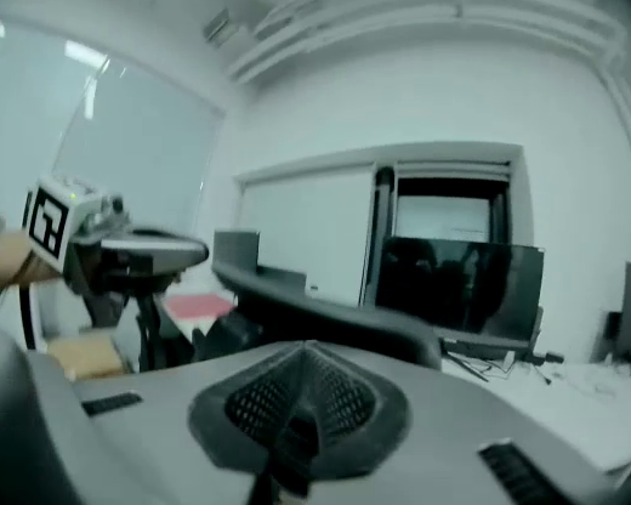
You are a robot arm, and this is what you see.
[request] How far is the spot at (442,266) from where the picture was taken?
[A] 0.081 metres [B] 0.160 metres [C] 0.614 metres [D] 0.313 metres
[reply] [C] 0.614 metres
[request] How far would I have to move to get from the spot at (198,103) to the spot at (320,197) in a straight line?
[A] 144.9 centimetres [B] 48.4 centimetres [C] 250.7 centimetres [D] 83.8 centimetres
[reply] [A] 144.9 centimetres
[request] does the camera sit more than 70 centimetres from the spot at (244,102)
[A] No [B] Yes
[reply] [B] Yes
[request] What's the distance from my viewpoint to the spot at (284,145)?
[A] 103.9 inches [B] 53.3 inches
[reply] [B] 53.3 inches
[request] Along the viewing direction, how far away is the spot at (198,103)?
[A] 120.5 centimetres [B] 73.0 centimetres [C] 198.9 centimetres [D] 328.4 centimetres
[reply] [A] 120.5 centimetres
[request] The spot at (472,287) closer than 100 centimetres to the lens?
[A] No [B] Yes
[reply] [B] Yes
